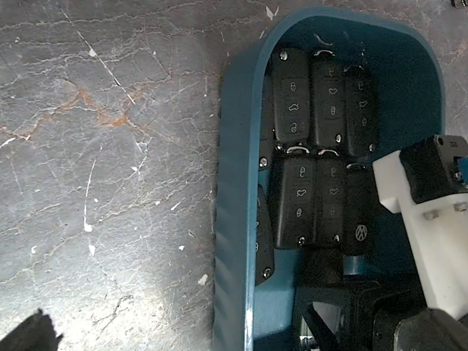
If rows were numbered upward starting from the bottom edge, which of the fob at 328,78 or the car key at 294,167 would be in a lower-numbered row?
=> the car key
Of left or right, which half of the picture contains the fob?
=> right
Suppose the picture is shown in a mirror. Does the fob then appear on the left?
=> yes
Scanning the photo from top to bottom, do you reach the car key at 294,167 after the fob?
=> yes
